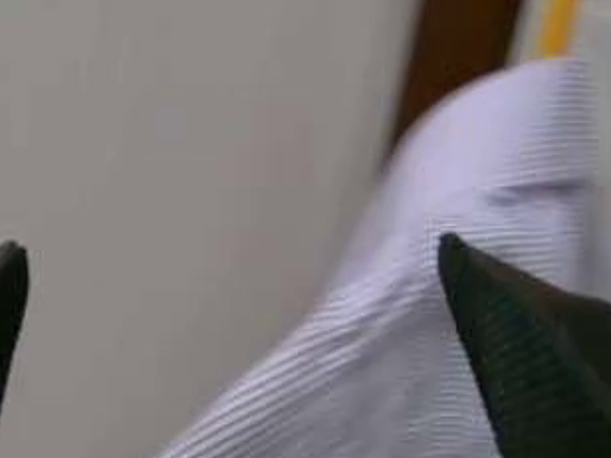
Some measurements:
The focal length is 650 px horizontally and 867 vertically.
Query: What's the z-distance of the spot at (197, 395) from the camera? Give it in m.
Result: I'd say 0.426 meters.
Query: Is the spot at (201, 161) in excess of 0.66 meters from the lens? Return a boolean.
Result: false
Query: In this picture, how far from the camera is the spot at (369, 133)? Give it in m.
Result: Its depth is about 0.426 meters.
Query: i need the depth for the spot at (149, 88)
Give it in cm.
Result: 37.0 centimeters from the camera.
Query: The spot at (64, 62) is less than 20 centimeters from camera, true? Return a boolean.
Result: false
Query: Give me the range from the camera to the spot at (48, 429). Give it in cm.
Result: Looks like 39.4 centimeters.
